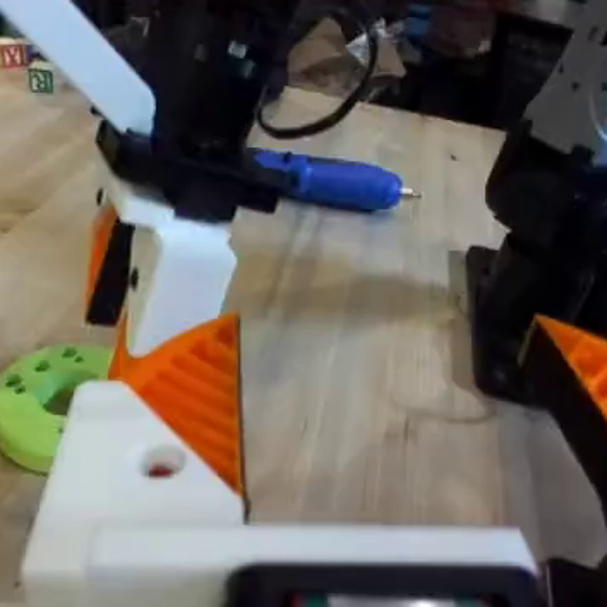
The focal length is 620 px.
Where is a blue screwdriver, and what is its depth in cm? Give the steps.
Position in the image: (338, 184)
Edges: (331, 207), (337, 159)
Size in the image = √((337 - 331)² + (207 - 159)²) = 48 px
Physical size ≈ 4.7 cm
Distance = focal length × physical size / size in the image = 620 × 4.7 / 48 = 60.7 cm
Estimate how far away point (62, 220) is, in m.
0.546
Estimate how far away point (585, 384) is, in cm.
13.7
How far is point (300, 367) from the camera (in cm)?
43.0
